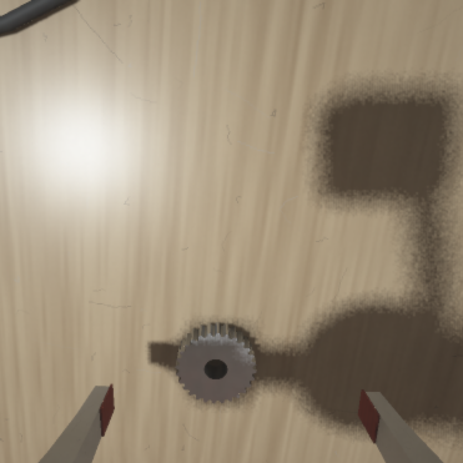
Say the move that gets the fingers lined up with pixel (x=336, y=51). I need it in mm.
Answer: 40 mm to the right and 137 mm up should do it.
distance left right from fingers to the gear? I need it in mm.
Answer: Probably 8 mm to the left.
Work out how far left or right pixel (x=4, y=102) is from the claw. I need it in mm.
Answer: Should be 99 mm to the left.
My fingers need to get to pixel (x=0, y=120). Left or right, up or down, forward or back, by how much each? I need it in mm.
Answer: 102 mm to the left, 111 mm up and 35 mm forward, gripper frame.
